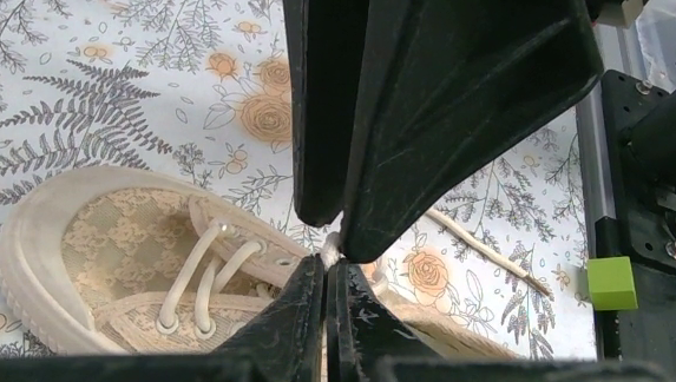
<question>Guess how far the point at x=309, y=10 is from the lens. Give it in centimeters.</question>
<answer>~12.6 centimeters</answer>
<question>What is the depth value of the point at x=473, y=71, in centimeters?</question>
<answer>~11.8 centimeters</answer>
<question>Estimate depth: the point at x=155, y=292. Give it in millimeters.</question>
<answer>~203 millimeters</answer>
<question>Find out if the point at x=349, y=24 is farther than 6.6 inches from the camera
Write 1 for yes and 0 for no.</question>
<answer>0</answer>
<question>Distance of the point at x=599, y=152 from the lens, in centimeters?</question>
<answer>~40.8 centimeters</answer>
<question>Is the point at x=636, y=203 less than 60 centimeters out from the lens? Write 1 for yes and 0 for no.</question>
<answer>1</answer>
